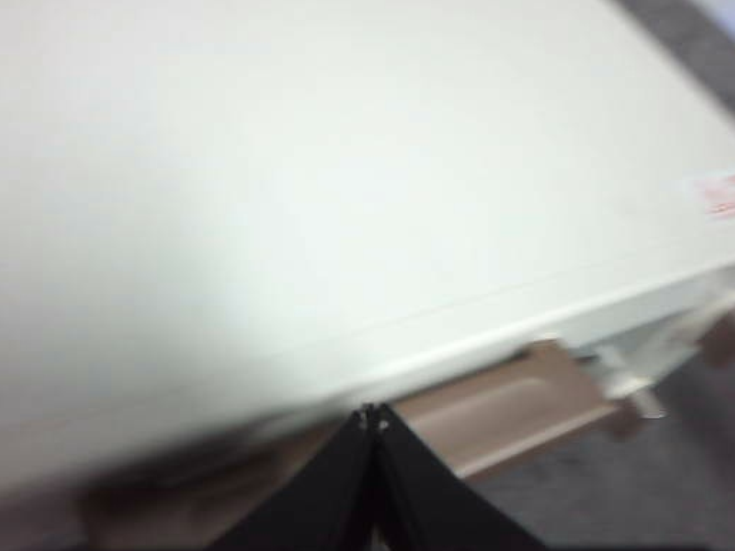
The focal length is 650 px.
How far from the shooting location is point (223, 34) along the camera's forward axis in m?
0.227

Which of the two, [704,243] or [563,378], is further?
[704,243]

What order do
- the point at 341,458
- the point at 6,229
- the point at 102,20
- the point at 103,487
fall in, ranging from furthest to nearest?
the point at 102,20 > the point at 6,229 > the point at 103,487 > the point at 341,458

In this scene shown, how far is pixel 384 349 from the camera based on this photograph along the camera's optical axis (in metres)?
0.162

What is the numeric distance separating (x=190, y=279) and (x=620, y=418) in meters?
0.246

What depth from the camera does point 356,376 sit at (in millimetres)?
155

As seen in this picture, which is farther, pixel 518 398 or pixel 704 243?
pixel 704 243

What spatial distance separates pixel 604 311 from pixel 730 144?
120 mm

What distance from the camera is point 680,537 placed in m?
0.377

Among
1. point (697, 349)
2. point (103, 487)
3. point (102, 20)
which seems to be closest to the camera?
point (103, 487)

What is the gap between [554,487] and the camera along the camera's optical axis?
0.377 metres

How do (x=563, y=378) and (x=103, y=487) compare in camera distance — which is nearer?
(x=103, y=487)

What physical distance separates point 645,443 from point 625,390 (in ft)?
0.452

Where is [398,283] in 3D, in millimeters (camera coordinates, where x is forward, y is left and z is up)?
(177, -9, -2)

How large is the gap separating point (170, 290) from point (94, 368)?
26 mm

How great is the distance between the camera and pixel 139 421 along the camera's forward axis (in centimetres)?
13.6

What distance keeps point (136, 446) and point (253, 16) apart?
0.544 ft

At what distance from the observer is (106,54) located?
20.4cm

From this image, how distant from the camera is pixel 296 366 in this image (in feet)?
0.502

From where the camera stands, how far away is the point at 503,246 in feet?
0.642

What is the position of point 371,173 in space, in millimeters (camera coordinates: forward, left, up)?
(202, -1, 32)

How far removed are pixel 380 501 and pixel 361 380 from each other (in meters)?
0.047

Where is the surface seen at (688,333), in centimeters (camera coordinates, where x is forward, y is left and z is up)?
(26.1, -13.0, -2.3)
